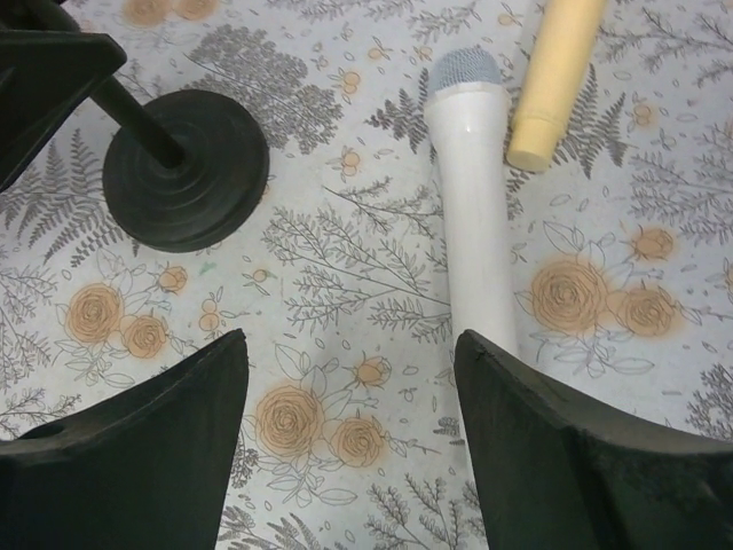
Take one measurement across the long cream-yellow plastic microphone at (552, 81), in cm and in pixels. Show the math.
Real size ≈ 3.1 cm
Endpoints: (525, 73), (579, 89)
Size in the image = √((579 - 525)² + (89 - 73)²) = 56 px
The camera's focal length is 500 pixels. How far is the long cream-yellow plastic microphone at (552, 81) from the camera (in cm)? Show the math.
Depth = focal length × real size / size in the image = 500 × 3.1 / 56 = 27.7 cm
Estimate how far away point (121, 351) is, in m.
0.307
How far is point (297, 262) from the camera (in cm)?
30.4
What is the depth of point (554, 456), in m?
0.075
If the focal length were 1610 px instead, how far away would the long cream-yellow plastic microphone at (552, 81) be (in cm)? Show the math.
Depth = focal length × real size / size in the image = 1610 × 3.1 / 56 = 89.1 cm
